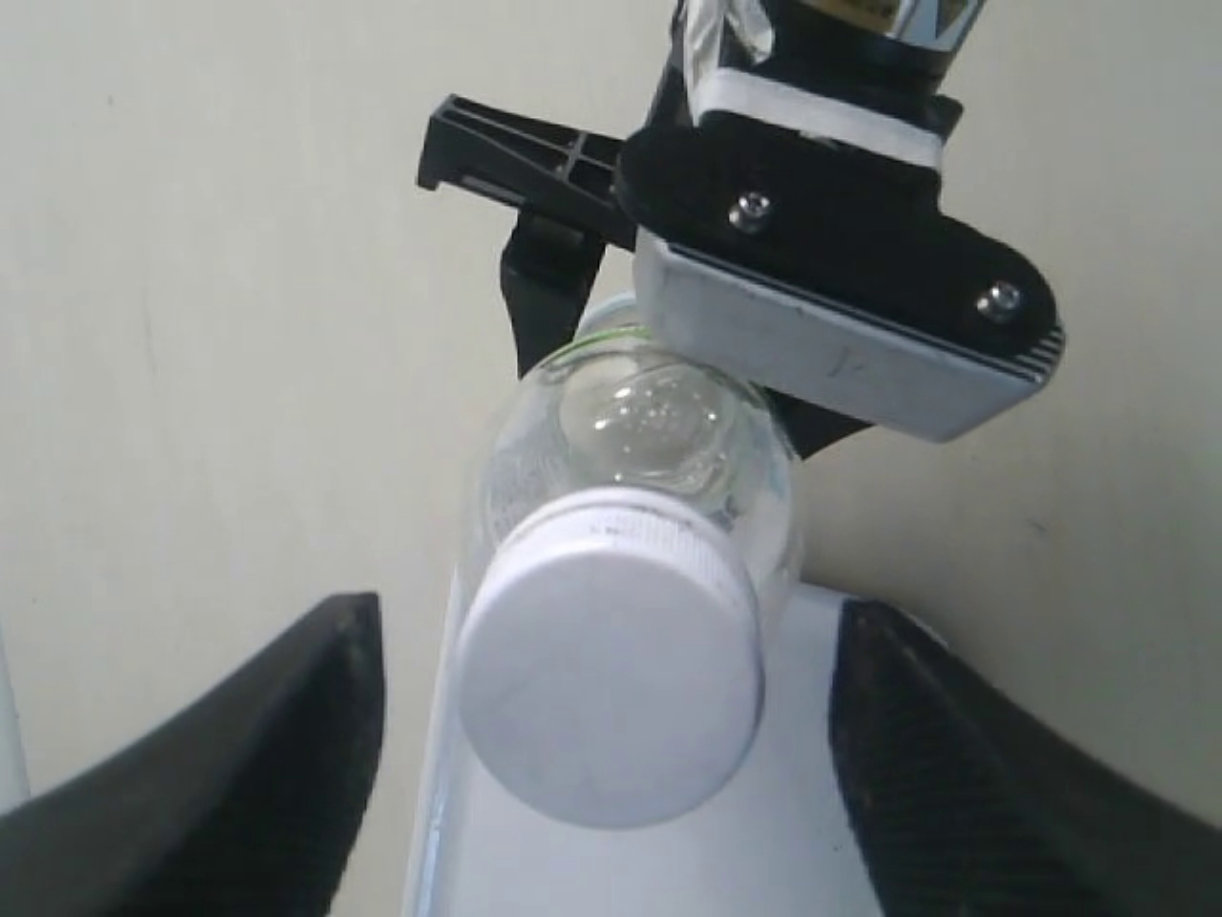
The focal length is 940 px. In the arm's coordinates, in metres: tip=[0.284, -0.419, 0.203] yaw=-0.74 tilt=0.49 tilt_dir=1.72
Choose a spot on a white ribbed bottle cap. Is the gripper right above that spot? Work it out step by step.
White ribbed bottle cap: pixel (613, 679)
Where the gripper would land: (620, 667)
Gap right in the picture ≈ 0.003 m
Gap up in the picture ≈ 0.001 m
Picture right, in the arm's axes = (cos(yaw), sin(yaw)) = (cos(-0.74), sin(-0.74)) = (0.738, -0.674)
Picture up, in the arm's axes = (-sin(yaw), cos(yaw)) = (0.674, 0.738)
Move = gap right × picture right + gap up × picture up = 0.003 × (0.738, -0.674) + 0.001 × (0.674, 0.738) = (0.003, -0.001) m
New position = tip + move = (0.284, -0.419) + (0.003, -0.001) = (0.287, -0.420) m
Length of the move = √(0.003² + (-0.001)²) = 0.003 m
Lined up (within 0.02 m)? 0.003 < 0.02, so yes
